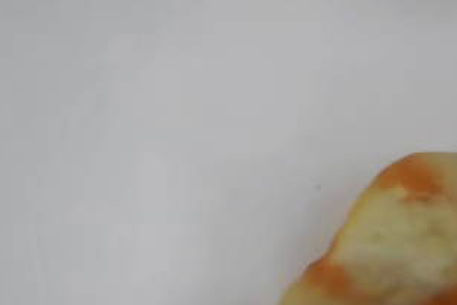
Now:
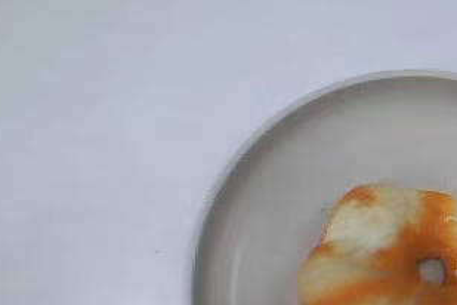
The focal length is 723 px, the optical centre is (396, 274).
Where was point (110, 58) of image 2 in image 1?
out of view
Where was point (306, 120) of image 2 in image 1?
out of view
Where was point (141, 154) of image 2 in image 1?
out of view
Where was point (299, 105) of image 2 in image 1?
out of view
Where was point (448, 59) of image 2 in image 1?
out of view
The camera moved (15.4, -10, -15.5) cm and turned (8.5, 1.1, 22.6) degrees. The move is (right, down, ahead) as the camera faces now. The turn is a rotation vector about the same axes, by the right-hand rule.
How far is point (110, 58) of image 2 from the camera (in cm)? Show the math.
Same point in image 1: out of view, so can't triangulate
Depth ≈ 34.6 cm
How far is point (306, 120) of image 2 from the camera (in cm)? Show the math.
Same point in image 1: out of view, so can't triangulate
Depth ≈ 34.2 cm
